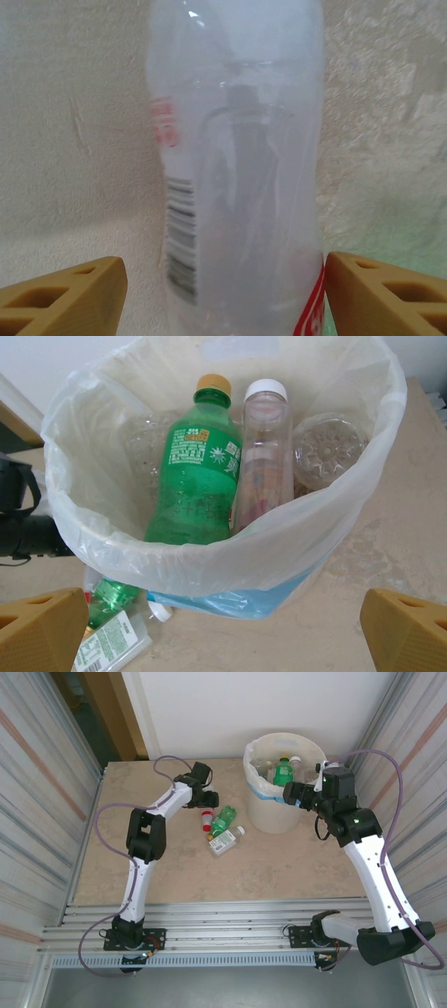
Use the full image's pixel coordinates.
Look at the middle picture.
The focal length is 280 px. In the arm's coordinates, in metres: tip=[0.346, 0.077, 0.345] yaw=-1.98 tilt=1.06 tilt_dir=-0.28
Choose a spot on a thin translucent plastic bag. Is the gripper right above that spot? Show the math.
Thin translucent plastic bag: pixel (230, 559)
Going straight down, the gripper lands at: (281, 660)
Offset right in the picture ≈ -0.006 m
Offset up in the picture ≈ 0.030 m
Picture right, in the arm's axes = (cos(yaw), sin(yaw)) = (cos(-1.98), sin(-1.98)) = (-0.398, -0.917)
Picture up, in the arm's axes = (-sin(yaw), cos(yaw)) = (0.917, -0.398)
Move = offset right * picture right + offset up * picture up = -0.006 * (-0.398, -0.917) + 0.030 * (0.917, -0.398) = (0.030, -0.006) m
Goal = tip + move = (0.346, 0.077) + (0.030, -0.006) = (0.376, 0.071) m
Distance to move = sqrt(0.030^2 + (-0.006)^2) = 0.031 m
Lined up (within 0.02 m)? 0.031 >= 0.02, so no
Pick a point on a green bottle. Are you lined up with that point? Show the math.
Green bottle: pixel (192, 475)
Going straight down, the gripper lands at: (281, 660)
Offset right in the picture ≈ -0.033 m
Offset up in the picture ≈ 0.096 m
Picture right, in the arm's axes = (cos(yaw), sin(yaw)) = (cos(-1.98), sin(-1.98)) = (-0.398, -0.917)
Picture up, in the arm's axes = (-sin(yaw), cos(yaw)) = (0.917, -0.398)
Move = offset right * picture right + offset up * picture up = -0.033 * (-0.398, -0.917) + 0.096 * (0.917, -0.398) = (0.101, -0.008) m
Goal = tip + move = (0.346, 0.077) + (0.101, -0.008) = (0.447, 0.069) m
Distance to move = sqrt(0.101^2 + (-0.008)^2) = 0.101 m
Lined up (within 0.02 m)? 0.101 >= 0.02, so no
